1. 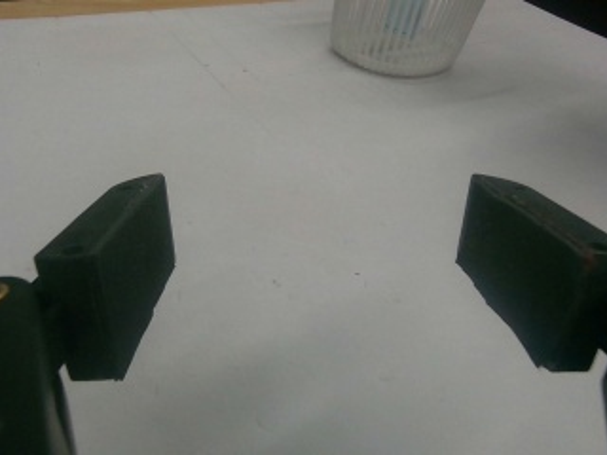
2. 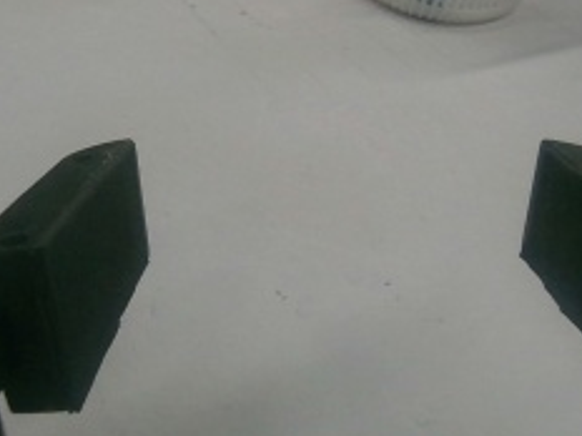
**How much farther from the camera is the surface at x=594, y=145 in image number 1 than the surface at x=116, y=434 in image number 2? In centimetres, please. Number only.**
18.3

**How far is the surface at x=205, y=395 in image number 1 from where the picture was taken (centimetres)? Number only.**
14.7

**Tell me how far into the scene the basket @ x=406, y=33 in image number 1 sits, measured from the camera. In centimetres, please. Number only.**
32.8

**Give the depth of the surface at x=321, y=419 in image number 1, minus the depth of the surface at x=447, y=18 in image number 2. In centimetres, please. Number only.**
-20.1

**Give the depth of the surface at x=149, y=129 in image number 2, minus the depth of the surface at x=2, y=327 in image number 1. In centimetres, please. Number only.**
18.1

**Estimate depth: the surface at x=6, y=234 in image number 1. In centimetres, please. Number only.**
18.1

